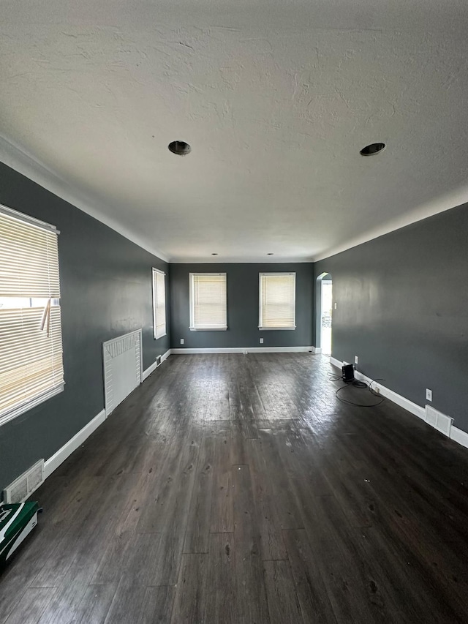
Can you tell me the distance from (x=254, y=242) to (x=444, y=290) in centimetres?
281

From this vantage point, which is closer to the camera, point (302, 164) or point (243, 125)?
point (243, 125)

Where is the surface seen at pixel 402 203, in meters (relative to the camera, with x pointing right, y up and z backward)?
(1.76, 1.13, -2.52)

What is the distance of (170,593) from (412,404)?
10.2ft

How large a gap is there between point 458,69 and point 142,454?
10.5 ft

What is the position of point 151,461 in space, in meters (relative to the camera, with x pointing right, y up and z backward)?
(-0.73, -1.31, -2.11)

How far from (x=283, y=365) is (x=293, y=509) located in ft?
12.2

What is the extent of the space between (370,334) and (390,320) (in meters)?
0.56

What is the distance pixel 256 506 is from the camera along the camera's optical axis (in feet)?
5.38

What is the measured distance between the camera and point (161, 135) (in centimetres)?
145

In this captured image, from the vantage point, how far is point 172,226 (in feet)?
11.0

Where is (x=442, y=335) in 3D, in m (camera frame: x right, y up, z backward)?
(2.22, -0.25, -2.56)

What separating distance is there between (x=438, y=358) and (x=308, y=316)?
12.9 feet

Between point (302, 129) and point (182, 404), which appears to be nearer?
point (302, 129)

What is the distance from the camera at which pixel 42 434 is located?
6.14 ft

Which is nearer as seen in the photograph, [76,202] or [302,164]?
[302,164]

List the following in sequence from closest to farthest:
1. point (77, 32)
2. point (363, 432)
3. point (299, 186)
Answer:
1. point (77, 32)
2. point (299, 186)
3. point (363, 432)

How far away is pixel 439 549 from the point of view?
1.36 metres

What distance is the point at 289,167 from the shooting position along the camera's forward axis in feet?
5.98

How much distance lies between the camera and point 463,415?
2334 mm

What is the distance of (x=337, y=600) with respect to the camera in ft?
3.67

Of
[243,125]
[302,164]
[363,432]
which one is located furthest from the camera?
[363,432]

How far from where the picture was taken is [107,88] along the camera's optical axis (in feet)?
3.67
